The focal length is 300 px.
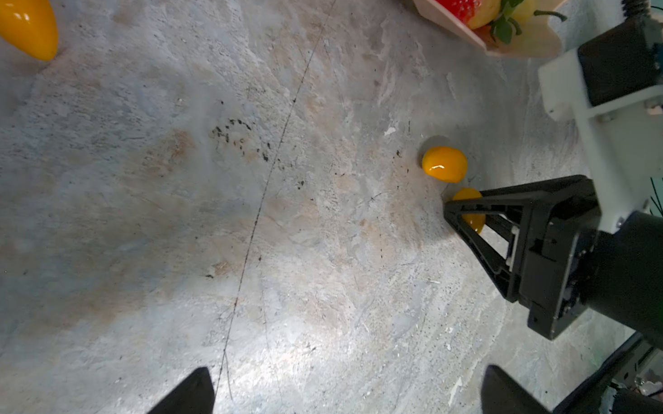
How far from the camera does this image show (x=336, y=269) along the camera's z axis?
0.648 ft

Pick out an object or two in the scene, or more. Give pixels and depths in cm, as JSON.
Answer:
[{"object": "peach-pink fruit bowl", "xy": [527, 41], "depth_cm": 20.4}]

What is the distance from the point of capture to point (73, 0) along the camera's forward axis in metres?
0.139

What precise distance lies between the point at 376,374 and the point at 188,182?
6.57 inches

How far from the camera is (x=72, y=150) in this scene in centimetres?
13.9

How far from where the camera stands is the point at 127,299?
0.482 ft

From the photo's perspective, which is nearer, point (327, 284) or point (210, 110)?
point (210, 110)

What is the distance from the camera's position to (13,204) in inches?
5.12

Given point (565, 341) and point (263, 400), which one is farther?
point (565, 341)

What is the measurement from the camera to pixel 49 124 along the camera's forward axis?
135 millimetres

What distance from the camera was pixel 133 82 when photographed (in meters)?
0.149

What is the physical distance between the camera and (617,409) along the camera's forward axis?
0.346 metres

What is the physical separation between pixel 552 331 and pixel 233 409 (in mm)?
177

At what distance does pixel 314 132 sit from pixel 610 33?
15.1 cm

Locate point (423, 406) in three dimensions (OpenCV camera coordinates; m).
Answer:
(0.071, 0.143, 0.230)

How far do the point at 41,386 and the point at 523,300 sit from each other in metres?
0.240

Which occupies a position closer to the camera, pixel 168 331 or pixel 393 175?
pixel 168 331

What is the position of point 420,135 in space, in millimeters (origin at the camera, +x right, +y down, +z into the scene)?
(70, -52, 233)
